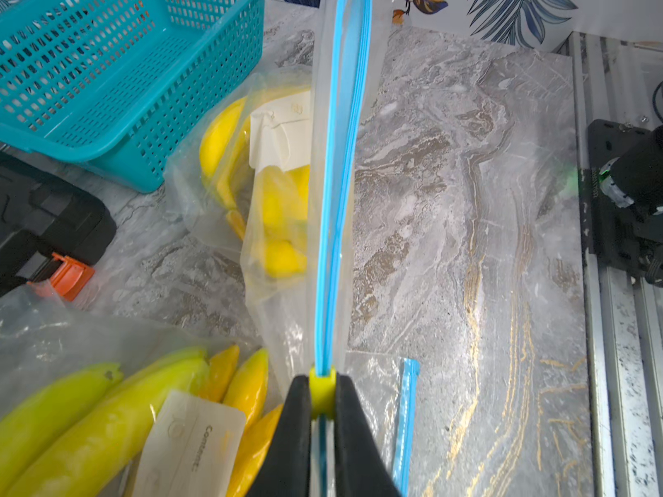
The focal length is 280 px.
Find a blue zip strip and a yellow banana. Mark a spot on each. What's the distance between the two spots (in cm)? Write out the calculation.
Blue zip strip: pixel (401, 466), depth ~ 21.6 cm
Yellow banana: pixel (20, 437), depth ~ 15.3 cm
Offset across the image ~ 23.6 cm
Depth offset = 21.6 - 15.3 = 6.3 cm
Total distance = sqrt(offset across the image**2 + depth offset**2) = sqrt(23.6**2 + 6.3**2) = 24.4 cm
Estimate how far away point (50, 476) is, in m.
0.14
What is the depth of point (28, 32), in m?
0.34
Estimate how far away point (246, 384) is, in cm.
21.6
